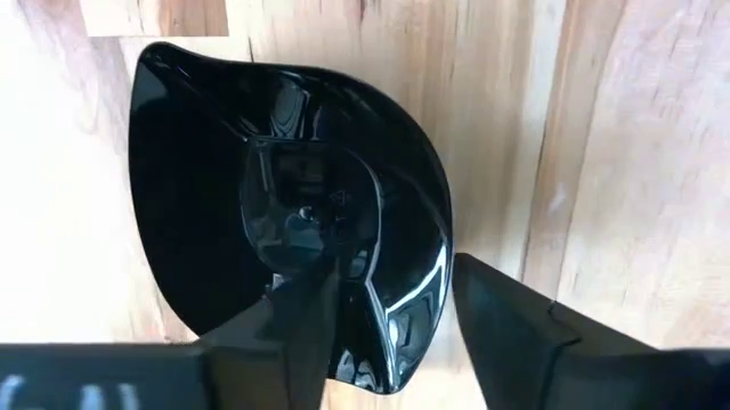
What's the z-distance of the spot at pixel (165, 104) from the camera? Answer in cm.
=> About 9.5 cm from the camera.
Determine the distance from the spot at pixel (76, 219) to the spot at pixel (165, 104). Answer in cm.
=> approx 7.2 cm
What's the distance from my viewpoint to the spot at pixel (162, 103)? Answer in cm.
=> Approximately 9.5 cm.
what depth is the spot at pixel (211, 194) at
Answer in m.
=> It's 0.102 m away.
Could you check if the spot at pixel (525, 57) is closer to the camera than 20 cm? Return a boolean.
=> true
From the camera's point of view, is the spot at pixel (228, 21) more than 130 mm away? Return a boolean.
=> false
